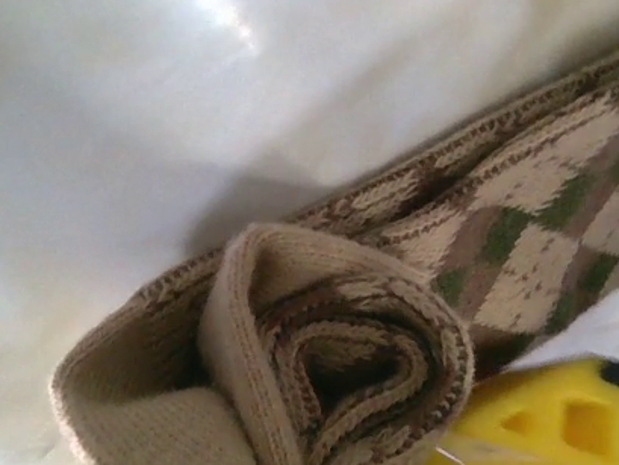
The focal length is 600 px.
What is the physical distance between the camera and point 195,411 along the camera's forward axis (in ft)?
0.24

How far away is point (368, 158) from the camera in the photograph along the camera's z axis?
8.8 cm

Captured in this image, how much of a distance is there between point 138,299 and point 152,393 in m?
0.01

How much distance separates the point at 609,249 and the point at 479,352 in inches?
1.37

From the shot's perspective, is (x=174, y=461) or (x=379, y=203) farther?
(x=379, y=203)

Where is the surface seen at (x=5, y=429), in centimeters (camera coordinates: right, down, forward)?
(-4.4, 2.8, 8.3)

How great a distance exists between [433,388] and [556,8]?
59 millimetres

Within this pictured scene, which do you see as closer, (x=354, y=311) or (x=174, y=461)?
(x=174, y=461)

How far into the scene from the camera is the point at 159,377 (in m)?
0.08

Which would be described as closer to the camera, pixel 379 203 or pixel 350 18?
pixel 350 18

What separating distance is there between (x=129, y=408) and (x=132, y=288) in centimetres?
1.7

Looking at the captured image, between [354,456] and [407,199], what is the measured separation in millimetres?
40

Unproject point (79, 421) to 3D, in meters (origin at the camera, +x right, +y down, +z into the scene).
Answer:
(-0.026, 0.021, 0.065)

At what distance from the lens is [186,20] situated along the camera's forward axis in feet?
0.20

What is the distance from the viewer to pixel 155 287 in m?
0.08

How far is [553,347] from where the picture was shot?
19.4cm

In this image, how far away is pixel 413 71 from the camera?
82 millimetres

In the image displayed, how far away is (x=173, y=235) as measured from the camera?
0.08 m

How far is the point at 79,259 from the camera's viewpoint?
7.2 cm

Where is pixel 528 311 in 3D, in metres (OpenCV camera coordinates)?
(0.046, 0.016, 0.126)
